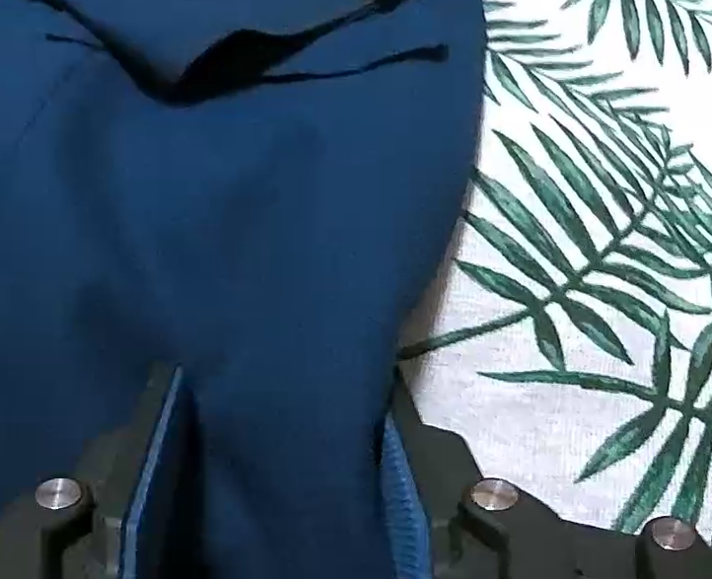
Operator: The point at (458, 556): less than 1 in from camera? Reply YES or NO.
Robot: NO
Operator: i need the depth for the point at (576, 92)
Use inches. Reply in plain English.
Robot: It's about 7.3 in away.
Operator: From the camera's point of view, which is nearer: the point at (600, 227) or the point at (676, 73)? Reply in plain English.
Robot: The point at (600, 227) is closer.
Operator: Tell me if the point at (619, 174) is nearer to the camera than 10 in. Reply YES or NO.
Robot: YES
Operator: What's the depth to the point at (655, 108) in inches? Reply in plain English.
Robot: About 7.2 in from the camera.
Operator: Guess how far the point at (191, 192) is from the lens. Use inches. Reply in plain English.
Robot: Depth: 5.6 in.
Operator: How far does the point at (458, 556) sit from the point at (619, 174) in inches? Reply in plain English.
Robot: About 4.9 in.
